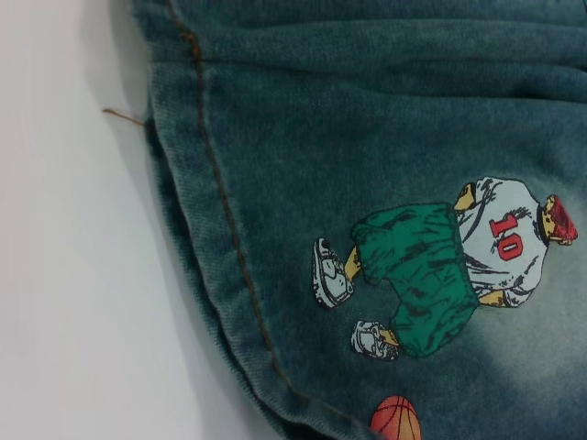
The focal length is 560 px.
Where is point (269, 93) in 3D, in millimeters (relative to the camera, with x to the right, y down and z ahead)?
(-6, -45, 194)

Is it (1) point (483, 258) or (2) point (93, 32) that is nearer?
(2) point (93, 32)

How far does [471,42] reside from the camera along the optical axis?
250 mm

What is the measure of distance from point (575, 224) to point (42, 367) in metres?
0.26

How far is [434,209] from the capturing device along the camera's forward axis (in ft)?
0.79

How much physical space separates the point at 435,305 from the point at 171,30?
14.7 cm

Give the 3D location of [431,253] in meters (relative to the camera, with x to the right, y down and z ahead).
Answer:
(0.061, 0.013, 0.236)

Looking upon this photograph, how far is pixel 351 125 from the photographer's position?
21.7cm

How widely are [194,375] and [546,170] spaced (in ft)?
0.69

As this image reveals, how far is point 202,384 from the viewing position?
0.17 metres

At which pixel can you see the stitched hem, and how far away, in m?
(220,238), 0.178 m

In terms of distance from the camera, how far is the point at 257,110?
0.629 feet

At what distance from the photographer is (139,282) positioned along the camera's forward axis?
168 millimetres

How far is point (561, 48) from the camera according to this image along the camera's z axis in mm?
283

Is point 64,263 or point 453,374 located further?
point 453,374

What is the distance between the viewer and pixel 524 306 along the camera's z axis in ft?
0.86

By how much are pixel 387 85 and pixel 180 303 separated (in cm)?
12.2
